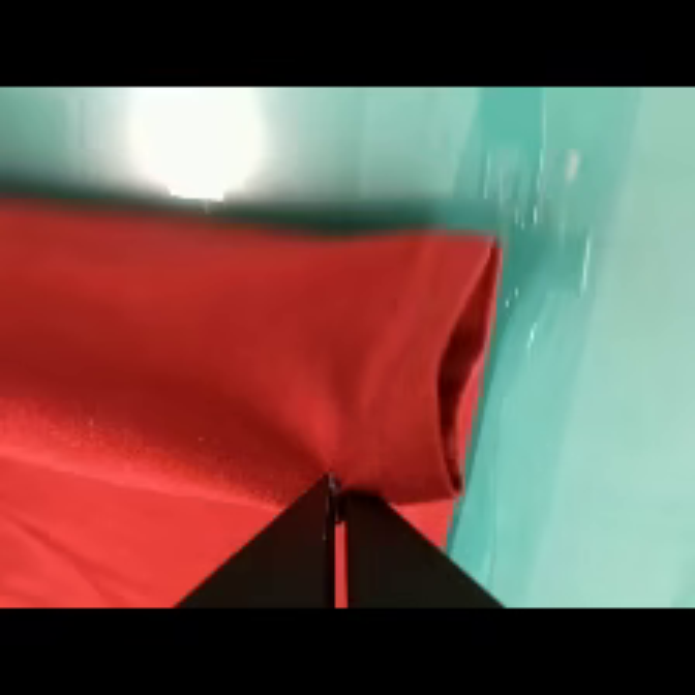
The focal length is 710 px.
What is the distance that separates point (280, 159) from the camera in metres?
0.240

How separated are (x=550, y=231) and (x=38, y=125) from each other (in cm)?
18.0

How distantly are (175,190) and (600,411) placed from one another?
175 millimetres

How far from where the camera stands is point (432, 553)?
124mm

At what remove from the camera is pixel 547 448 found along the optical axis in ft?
0.906

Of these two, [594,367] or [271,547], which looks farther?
[594,367]

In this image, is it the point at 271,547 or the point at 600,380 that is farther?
the point at 600,380

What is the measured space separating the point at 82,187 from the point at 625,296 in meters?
0.194

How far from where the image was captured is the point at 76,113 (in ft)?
0.812

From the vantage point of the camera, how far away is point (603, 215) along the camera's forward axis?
0.232 m

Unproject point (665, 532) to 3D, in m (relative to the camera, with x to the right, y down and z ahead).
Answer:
(0.145, 0.058, 0.285)

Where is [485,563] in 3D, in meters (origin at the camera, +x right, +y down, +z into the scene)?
(0.079, 0.076, 0.305)

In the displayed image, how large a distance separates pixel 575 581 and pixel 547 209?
161mm

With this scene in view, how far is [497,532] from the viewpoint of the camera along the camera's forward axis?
29.7 cm

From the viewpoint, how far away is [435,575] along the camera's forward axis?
114 millimetres

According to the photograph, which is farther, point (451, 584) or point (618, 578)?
point (618, 578)

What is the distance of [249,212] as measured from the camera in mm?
248

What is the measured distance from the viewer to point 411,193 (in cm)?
23.7

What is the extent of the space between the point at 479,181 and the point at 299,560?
160 mm

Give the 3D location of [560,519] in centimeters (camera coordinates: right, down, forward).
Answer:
(10.5, 5.5, 29.0)
